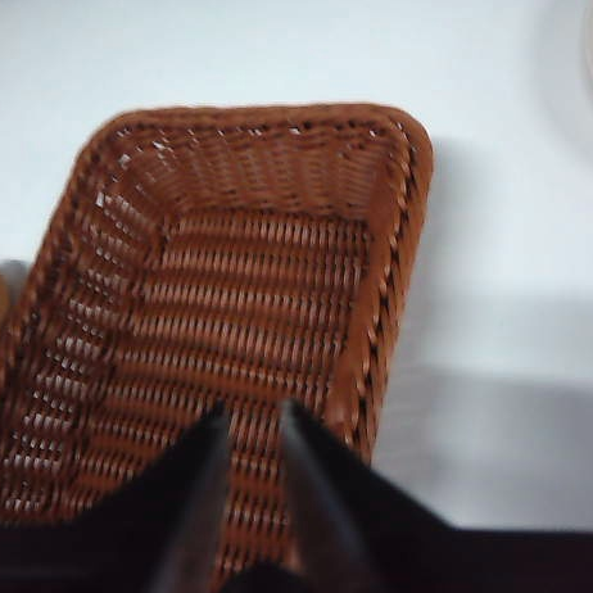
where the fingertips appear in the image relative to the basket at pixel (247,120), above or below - below
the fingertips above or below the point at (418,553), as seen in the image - above
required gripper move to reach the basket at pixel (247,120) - 0.01 m left / 0.05 m up / 0.20 m forward
